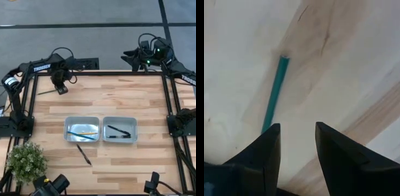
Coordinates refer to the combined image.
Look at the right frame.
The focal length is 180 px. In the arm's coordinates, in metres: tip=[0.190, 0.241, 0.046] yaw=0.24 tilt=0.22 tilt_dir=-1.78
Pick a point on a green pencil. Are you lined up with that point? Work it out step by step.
Green pencil: at (275, 93)
Where the gripper would land: (298, 88)
Error right in the image ~ -0.021 m
Error up in the image ~ -0.006 m
Image right, in the arm's axes = (cos(yaw), sin(yaw)) = (cos(0.24), sin(0.24)) = (0.971, 0.238)
Image up, in the arm's axes = (-sin(yaw), cos(yaw)) = (-0.238, 0.971)
Move = error right * image right + error up * image up = -0.021 * (0.971, 0.238) + (-0.006) * (-0.238, 0.971) = (-0.019, -0.011) m
Target = tip + move = (0.190, 0.241) + (-0.019, -0.011) = (0.171, 0.230) m
Length of the move = sqrt((-0.019)**2 + (-0.011)**2) = 0.022 m
Lined up (within 0.02 m)? 0.022 >= 0.02, so no
